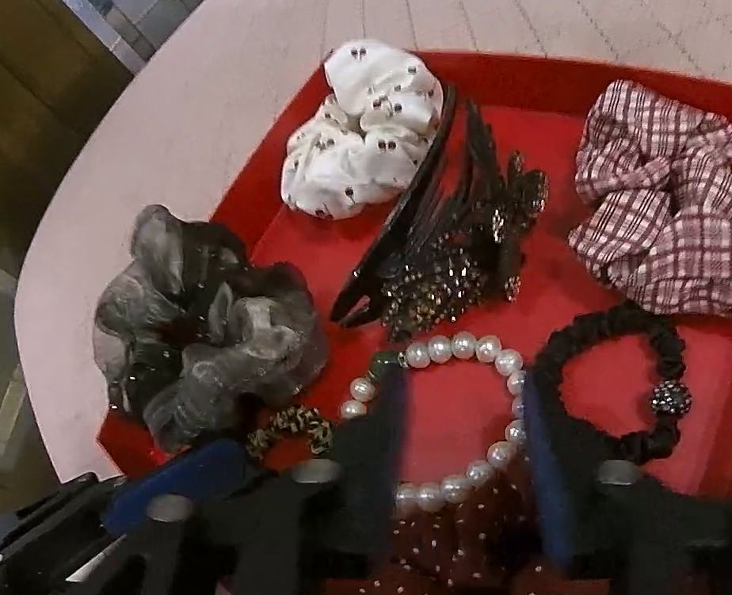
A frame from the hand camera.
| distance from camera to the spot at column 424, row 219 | 16.0 centimeters. |
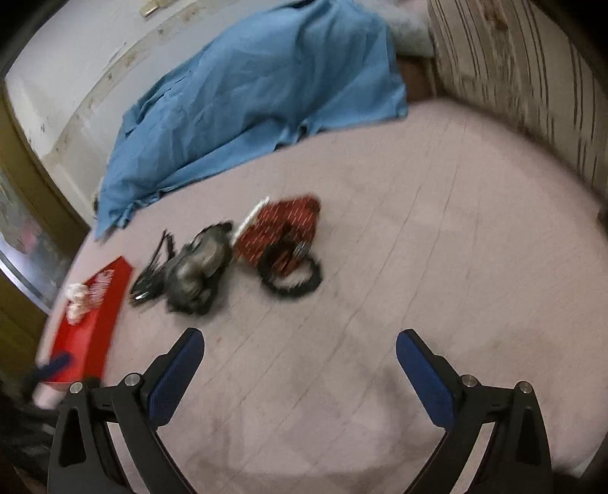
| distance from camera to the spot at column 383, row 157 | 28.6 centimeters. |
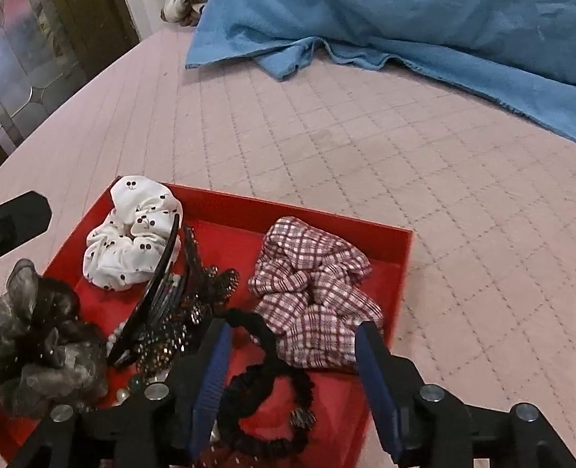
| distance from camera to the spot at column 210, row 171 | 29.6 centimeters. |
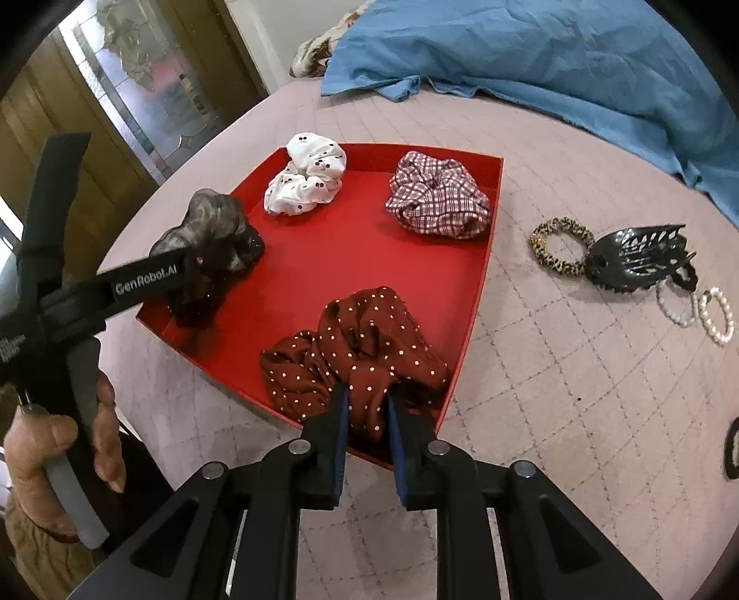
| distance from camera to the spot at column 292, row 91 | 53.3 centimeters. |
